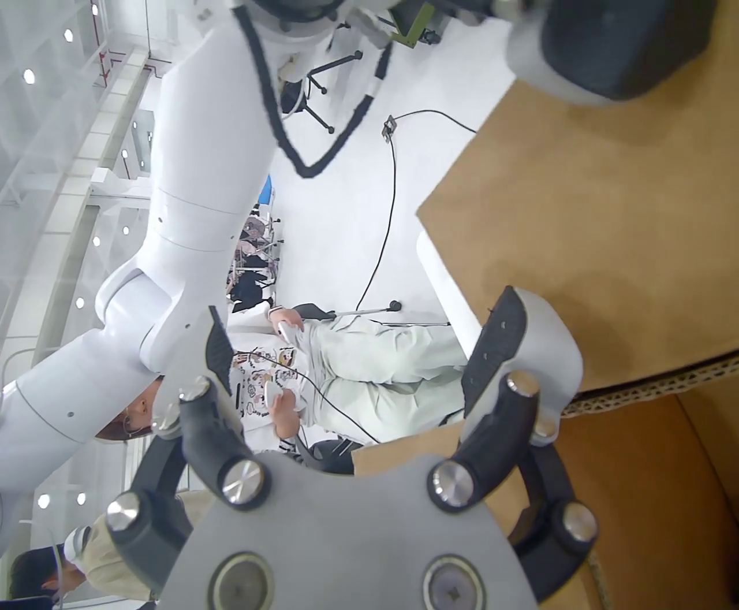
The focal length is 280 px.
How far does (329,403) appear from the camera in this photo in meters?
0.812

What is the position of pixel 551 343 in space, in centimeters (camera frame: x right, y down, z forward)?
(5.4, 1.4, 7.5)

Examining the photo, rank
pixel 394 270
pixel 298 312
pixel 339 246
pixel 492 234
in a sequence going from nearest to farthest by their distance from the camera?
pixel 492 234
pixel 298 312
pixel 394 270
pixel 339 246

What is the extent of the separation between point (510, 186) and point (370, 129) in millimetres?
1920

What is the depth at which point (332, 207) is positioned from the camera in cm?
229.2

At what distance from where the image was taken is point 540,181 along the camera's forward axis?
9.9cm

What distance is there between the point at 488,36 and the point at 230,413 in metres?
1.405

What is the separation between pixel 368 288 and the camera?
1.710 metres

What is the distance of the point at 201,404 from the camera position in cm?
7.3

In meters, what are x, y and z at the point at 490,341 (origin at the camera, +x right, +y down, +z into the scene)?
(0.044, 0.016, 0.090)

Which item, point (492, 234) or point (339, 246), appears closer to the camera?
point (492, 234)

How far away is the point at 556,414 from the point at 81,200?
6264 millimetres

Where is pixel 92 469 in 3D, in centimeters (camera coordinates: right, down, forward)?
(-335.9, 221.2, 320.8)

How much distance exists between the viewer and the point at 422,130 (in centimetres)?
131.0

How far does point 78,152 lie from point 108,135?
0.551 meters

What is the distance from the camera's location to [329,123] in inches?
89.36

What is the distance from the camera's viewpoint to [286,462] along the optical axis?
0.198 feet

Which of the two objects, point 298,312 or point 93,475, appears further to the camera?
point 93,475

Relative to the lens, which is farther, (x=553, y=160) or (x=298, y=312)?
(x=298, y=312)

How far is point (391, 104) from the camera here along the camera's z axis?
5.008 feet

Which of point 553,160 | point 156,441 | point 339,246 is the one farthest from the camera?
point 339,246

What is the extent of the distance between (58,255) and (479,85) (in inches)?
227.47

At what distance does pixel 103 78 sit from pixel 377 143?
19.385 ft
